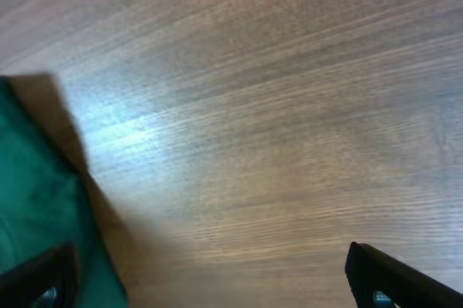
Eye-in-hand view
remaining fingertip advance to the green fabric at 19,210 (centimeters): 16
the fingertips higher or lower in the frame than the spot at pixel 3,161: lower
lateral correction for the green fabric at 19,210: left
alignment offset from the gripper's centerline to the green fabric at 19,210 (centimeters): 21 to the left, 10 down
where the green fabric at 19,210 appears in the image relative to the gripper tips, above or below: above
